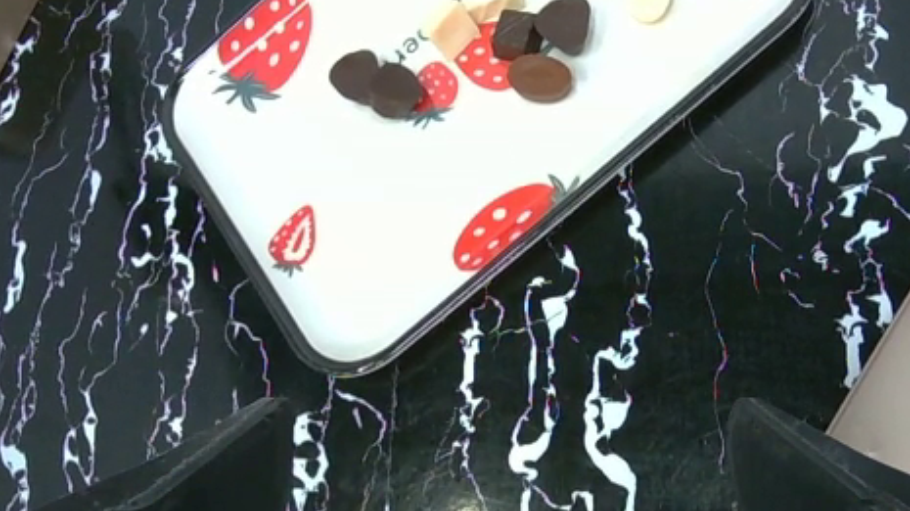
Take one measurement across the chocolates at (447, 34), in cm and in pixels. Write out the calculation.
True span ≈ 2.8 cm
Opposite edges: (436, 46), (469, 13)
Span in pixels = √((469 - 436)² + (46 - 13)²) = 47 px
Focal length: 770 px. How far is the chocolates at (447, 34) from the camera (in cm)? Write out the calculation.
Depth = focal length × true span / span in pixels = 770 × 2.8 / 47 = 45.9 cm
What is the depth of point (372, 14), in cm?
48.7
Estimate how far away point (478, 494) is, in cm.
39.2
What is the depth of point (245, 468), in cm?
12.4
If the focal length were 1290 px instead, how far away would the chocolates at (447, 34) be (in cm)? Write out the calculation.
Depth = focal length × true span / span in pixels = 1290 × 2.8 / 47 = 76.9 cm
